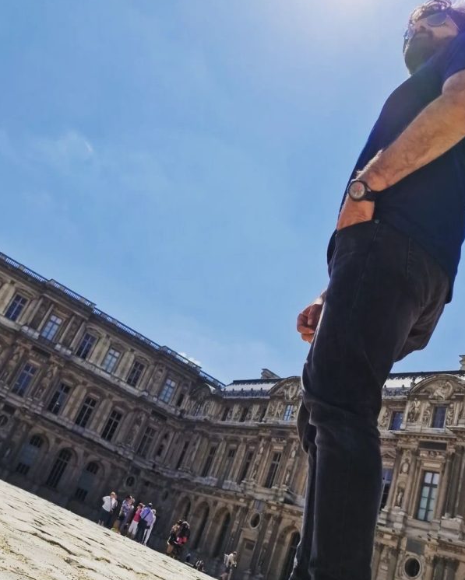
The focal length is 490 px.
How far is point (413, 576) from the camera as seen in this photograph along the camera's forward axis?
22.1 m

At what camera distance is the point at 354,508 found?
1857 mm

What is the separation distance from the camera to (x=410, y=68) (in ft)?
9.66

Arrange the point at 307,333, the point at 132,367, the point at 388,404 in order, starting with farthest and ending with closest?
the point at 132,367
the point at 388,404
the point at 307,333

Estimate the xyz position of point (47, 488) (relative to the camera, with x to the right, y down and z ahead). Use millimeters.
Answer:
(-12869, 13758, 33663)

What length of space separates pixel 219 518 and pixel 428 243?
35959mm

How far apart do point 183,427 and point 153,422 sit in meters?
2.72

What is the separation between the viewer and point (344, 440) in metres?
1.93

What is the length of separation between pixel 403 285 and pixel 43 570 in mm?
2199

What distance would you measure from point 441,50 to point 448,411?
25353mm

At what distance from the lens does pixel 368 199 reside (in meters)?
2.25

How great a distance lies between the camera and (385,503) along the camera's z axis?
2495cm

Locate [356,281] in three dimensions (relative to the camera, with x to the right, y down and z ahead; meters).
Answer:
(0.54, -0.04, 2.18)

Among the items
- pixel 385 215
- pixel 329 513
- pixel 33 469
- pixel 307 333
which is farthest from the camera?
pixel 33 469

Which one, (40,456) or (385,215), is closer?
(385,215)

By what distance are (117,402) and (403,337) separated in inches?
1509

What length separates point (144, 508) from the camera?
74.9 ft

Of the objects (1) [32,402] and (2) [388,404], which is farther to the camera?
(1) [32,402]

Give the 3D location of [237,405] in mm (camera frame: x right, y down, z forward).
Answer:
(318, 9191, 39357)

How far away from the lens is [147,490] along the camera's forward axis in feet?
126

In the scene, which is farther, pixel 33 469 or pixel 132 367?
pixel 132 367

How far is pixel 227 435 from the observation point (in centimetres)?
3781

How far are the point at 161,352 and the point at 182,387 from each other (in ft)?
12.6
